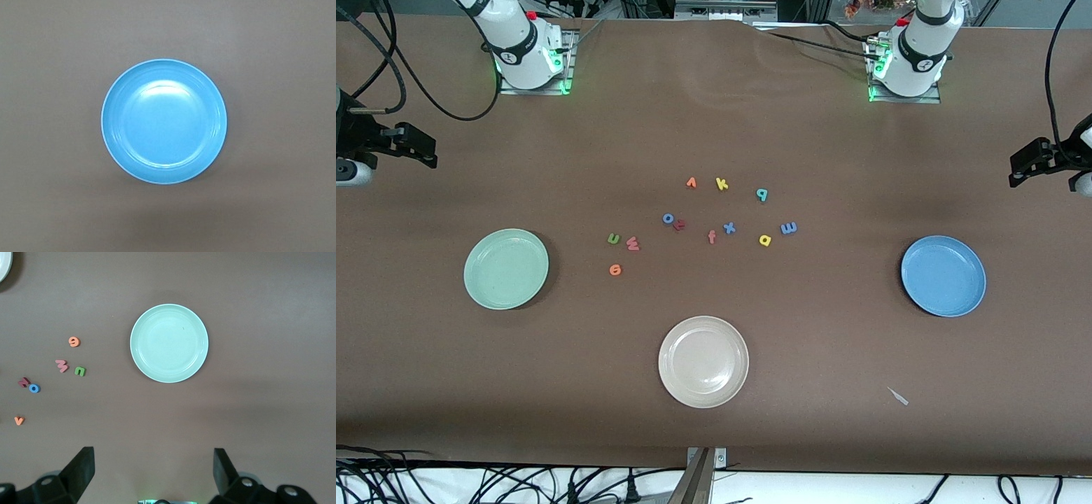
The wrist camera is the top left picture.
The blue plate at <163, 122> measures 199 mm across.
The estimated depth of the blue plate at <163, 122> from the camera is 547 mm.
